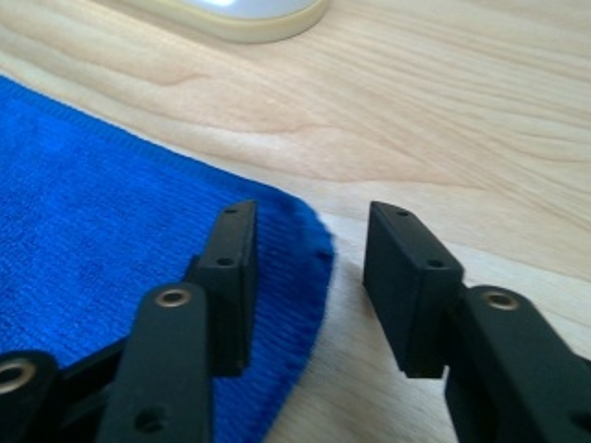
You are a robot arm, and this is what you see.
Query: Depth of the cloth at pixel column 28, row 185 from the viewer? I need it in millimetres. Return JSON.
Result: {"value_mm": 128}
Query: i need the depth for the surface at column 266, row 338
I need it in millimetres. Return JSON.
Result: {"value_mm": 94}
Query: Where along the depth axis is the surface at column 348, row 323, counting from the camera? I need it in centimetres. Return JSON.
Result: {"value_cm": 11.1}
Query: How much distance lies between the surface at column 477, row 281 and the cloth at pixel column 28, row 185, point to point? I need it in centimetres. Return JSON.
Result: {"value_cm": 14.3}
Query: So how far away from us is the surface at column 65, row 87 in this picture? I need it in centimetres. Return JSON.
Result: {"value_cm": 15.5}
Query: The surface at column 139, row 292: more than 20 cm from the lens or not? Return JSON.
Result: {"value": false}
